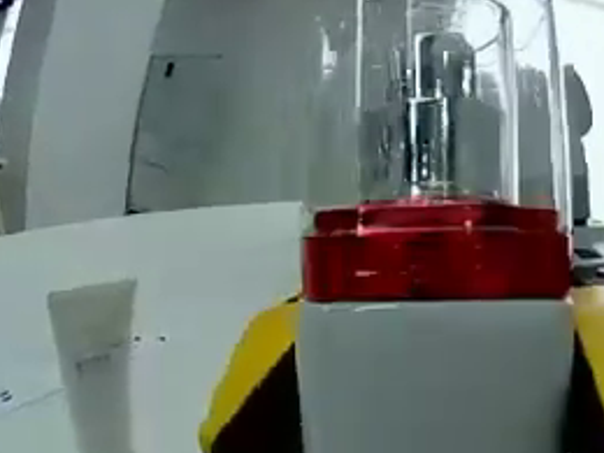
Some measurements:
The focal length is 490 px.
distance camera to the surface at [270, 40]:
3.02 m
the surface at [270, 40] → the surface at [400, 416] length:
3.22 m
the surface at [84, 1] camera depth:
2.25 m
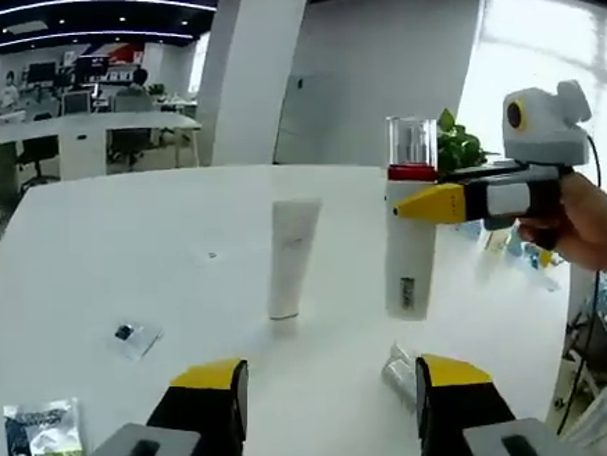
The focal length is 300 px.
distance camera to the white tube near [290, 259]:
0.33 m
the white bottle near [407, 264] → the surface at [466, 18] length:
2.80 m
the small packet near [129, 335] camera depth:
0.32 m
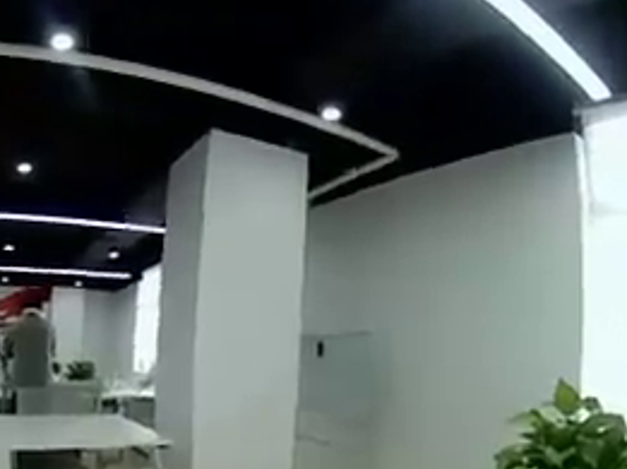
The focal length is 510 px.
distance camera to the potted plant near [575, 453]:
0.89 m
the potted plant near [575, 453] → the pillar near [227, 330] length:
2.15 m
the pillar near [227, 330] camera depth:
2.76 m
